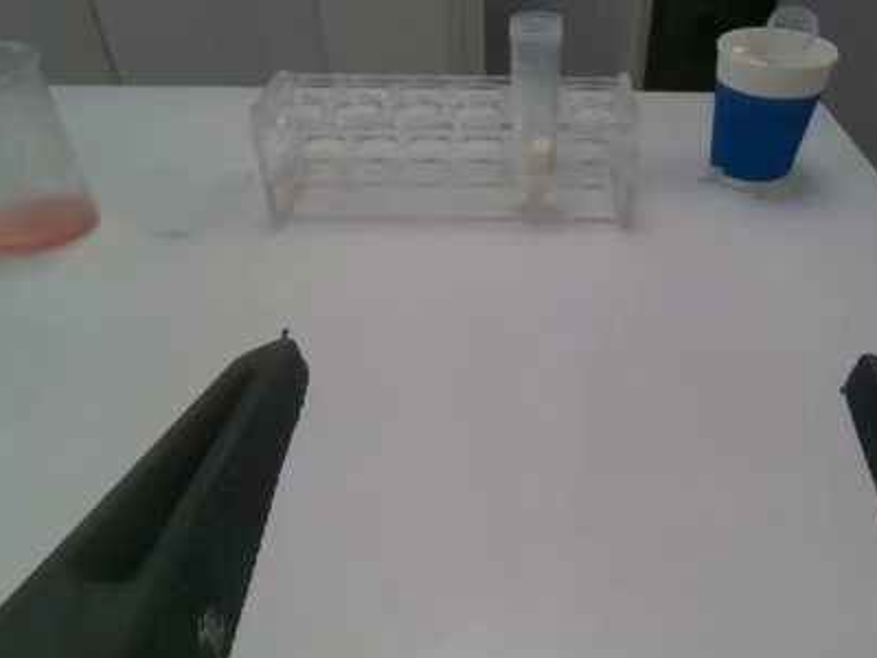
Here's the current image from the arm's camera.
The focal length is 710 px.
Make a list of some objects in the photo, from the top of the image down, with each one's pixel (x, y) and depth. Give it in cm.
1. clear plastic test tube: [536, 38]; 41.3 cm
2. blue and white cup: [770, 82]; 45.4 cm
3. clear plastic tube rack: [325, 145]; 45.7 cm

